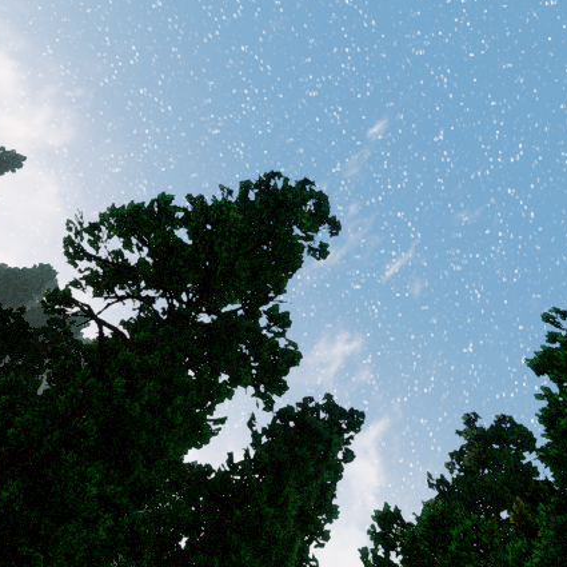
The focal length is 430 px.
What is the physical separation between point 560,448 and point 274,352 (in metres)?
21.1

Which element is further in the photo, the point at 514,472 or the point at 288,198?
the point at 514,472

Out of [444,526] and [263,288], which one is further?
[263,288]

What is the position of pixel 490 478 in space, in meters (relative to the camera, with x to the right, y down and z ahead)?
(24.30, 22.79, 51.09)

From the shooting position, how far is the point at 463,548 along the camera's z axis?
510 inches

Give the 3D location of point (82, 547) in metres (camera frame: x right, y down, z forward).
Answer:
(-8.83, 11.53, 19.16)

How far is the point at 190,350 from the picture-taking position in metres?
25.5

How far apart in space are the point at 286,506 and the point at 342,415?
84.2 ft

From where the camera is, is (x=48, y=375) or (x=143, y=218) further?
(x=48, y=375)

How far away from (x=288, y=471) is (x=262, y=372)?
33.2 feet

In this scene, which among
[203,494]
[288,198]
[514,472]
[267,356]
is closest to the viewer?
[203,494]

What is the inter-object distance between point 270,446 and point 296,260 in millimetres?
21706

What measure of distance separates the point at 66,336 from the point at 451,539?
48762 mm

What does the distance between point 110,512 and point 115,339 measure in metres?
19.6

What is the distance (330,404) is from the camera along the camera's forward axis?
48165 millimetres

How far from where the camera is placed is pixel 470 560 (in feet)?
47.0

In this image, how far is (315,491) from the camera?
123 feet

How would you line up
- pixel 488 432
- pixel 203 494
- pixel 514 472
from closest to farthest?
pixel 203 494
pixel 514 472
pixel 488 432

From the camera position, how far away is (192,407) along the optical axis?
23432 mm

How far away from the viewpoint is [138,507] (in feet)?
65.3

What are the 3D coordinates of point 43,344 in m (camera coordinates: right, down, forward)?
(-27.85, 7.00, 49.80)

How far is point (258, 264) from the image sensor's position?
34779 millimetres

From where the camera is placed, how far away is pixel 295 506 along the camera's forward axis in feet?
83.5
